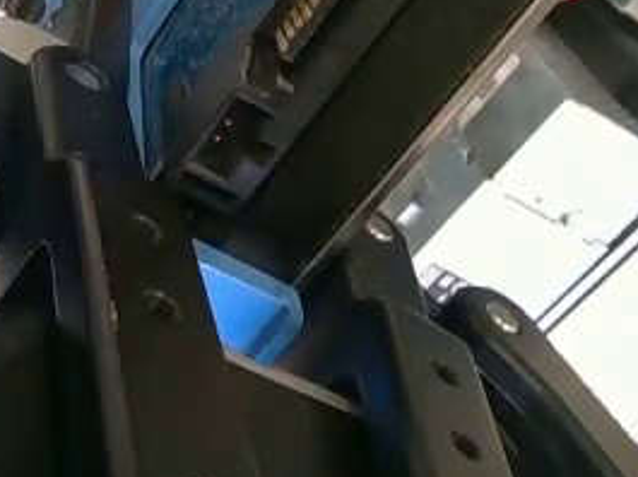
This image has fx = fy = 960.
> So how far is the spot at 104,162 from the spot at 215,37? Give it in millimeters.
28 mm.
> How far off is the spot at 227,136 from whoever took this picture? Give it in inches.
4.5 in.
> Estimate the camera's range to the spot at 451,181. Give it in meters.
0.410 m.
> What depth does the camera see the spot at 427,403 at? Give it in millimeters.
97 mm.
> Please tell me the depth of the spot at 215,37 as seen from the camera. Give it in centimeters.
11.9 cm.
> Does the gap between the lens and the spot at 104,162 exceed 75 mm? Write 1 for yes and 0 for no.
1
